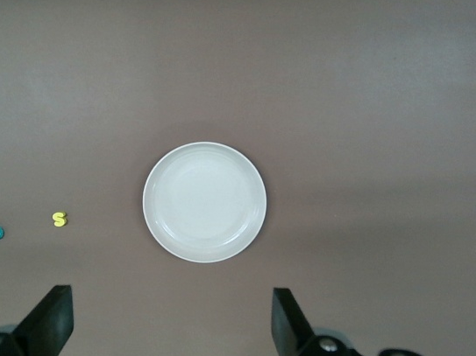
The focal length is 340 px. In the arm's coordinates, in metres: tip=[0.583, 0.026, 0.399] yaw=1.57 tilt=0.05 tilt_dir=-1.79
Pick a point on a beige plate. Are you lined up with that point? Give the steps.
Beige plate: at (204, 202)
Where the gripper would land: (201, 183)
Error right in the image: about 0.005 m
Error up in the image: about -0.032 m
Image right, in the arm's axes = (cos(yaw), sin(yaw)) = (cos(1.57), sin(1.57)) = (0.001, 1.000)
Image up, in the arm's axes = (-sin(yaw), cos(yaw)) = (-1.000, 0.001)
Move = error right * image right + error up * image up = 0.005 * (0.001, 1.000) + (-0.032) * (-1.000, 0.001) = (0.032, 0.005) m
Target = tip + move = (0.583, 0.026) + (0.032, 0.005) = (0.615, 0.031) m
Length of the move = sqrt(0.032^2 + 0.005^2) = 0.032 m
Lined up (within 0.02 m)? 0.032 >= 0.02, so no
